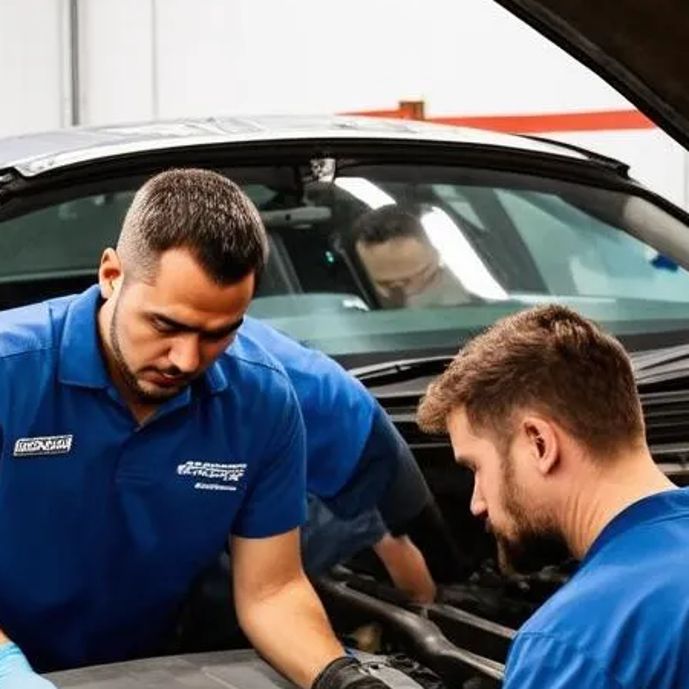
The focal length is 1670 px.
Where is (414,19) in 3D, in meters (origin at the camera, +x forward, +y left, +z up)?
(7.51, -0.30, 1.43)

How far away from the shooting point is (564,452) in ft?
5.16

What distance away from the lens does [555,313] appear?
1621 millimetres

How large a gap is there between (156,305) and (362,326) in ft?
3.70

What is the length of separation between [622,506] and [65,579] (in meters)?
1.28

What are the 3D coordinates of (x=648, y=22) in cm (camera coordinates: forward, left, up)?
(226, -40, 42)

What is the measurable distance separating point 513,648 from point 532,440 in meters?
0.21

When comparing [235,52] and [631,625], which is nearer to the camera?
[631,625]

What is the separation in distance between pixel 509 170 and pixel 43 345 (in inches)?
62.0

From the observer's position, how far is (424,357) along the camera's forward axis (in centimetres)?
336

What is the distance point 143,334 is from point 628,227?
5.54 feet

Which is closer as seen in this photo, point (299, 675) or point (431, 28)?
point (299, 675)

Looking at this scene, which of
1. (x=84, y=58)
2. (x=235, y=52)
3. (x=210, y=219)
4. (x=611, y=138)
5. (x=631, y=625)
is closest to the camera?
(x=631, y=625)

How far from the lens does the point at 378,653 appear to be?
2.75 meters

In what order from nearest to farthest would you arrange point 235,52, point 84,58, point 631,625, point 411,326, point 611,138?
point 631,625 → point 411,326 → point 611,138 → point 235,52 → point 84,58

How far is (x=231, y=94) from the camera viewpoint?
9001 mm

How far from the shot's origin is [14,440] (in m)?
2.55

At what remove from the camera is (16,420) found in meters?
2.55

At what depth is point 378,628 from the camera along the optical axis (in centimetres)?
279

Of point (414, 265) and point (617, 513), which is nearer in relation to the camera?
point (617, 513)

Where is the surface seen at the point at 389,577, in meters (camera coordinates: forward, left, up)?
(3.19, -0.09, -0.45)

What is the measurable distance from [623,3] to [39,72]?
8.66 meters

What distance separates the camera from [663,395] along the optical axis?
3.26 meters
